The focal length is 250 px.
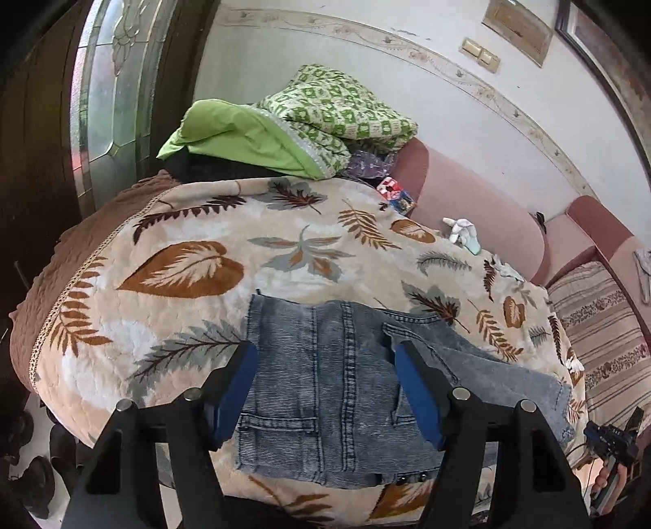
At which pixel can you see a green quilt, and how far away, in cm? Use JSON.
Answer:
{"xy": [293, 126], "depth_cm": 49.8}

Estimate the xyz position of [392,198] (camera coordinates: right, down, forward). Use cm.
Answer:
(20.0, -24.0, 69.1)

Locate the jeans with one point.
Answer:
(337, 383)

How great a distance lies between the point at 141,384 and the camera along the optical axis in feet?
0.59

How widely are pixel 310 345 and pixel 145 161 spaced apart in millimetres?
939

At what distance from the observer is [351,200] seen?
1.957 feet

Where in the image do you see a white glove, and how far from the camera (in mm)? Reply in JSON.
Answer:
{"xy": [462, 229], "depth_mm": 691}

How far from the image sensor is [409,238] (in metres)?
0.59

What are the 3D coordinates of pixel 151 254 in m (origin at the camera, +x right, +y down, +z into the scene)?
(-0.237, -0.035, 0.281)

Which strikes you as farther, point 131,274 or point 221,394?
point 131,274

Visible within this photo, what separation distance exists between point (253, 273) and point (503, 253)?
2.791ft

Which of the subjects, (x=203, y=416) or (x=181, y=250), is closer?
(x=203, y=416)

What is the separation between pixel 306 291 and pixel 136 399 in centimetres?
24.6

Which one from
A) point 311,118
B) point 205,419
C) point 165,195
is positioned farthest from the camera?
point 311,118

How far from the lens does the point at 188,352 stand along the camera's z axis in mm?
220

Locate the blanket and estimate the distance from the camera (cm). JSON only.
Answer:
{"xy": [195, 260], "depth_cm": 30.3}

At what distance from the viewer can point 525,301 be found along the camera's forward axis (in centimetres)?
61.8

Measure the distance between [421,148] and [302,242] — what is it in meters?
0.60

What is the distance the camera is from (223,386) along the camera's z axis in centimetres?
7.5

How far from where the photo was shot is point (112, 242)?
0.870 feet

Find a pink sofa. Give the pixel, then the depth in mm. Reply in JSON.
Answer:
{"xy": [480, 212], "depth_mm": 691}

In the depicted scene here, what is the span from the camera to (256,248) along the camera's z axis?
372mm
